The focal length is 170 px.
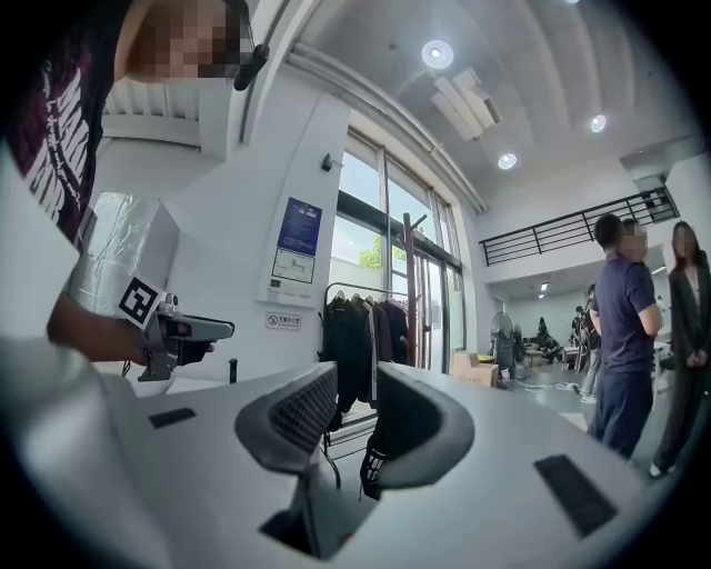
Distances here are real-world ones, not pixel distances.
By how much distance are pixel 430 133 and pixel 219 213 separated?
3.744m

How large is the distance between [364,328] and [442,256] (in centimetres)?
268.8

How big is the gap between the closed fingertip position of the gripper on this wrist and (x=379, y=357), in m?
1.112

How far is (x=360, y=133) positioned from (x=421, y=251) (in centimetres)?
247.5

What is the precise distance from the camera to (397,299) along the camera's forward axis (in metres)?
1.694

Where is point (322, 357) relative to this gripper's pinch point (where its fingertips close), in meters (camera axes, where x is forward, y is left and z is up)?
(1.022, 0.225, -0.484)

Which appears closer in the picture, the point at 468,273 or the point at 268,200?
the point at 268,200

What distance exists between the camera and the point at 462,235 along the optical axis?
12.274 ft

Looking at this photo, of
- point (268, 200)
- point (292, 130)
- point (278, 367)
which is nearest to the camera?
point (278, 367)

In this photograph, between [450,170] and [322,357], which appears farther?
[450,170]

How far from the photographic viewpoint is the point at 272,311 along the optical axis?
1.059 metres

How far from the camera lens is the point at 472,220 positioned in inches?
169.70

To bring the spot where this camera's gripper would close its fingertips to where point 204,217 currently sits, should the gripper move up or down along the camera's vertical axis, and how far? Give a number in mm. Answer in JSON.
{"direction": "up", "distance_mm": 498}

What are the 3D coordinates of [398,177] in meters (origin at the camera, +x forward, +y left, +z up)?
(3.065, -0.887, 2.163)

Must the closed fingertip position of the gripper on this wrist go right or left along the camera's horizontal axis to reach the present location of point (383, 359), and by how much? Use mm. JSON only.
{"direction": "right", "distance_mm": 216}

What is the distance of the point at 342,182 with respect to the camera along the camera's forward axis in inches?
82.17

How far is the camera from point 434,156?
298.7cm

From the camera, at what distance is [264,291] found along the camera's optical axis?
3.376ft

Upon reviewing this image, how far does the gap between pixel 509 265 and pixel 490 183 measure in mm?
2546

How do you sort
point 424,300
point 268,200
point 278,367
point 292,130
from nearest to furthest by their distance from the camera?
point 278,367 → point 268,200 → point 292,130 → point 424,300

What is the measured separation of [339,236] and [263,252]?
99.3 cm

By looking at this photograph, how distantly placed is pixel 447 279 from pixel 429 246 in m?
0.834

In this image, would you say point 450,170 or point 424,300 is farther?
point 450,170

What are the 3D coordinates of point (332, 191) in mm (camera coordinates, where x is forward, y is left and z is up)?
(1472, 213, 861)

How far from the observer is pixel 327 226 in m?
1.379

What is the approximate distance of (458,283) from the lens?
355.3cm

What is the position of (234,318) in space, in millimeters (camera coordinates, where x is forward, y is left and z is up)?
(923, 766, -230)
